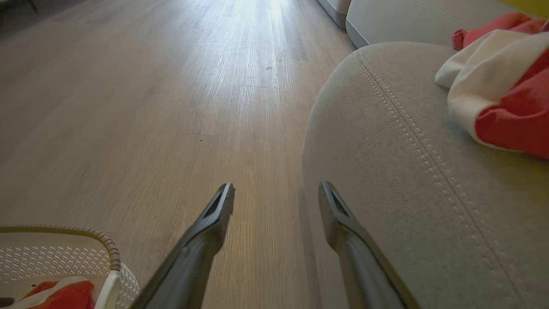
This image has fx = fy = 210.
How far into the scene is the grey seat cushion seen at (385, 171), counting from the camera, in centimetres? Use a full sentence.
The grey seat cushion seen at (385, 171) sits 18.2 centimeters from the camera.
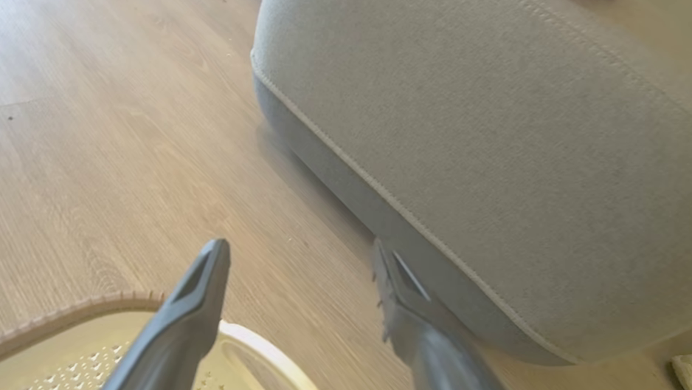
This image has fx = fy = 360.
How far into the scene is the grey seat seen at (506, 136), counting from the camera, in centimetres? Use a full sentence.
The grey seat seen at (506, 136) sits 33.2 centimeters from the camera.
